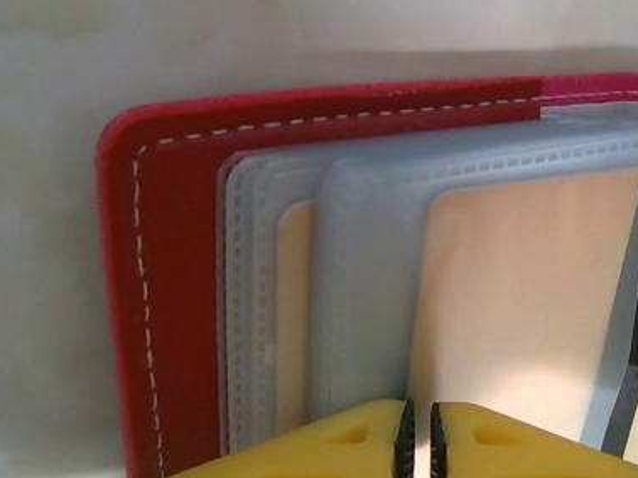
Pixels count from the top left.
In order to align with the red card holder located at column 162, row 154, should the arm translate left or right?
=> Left
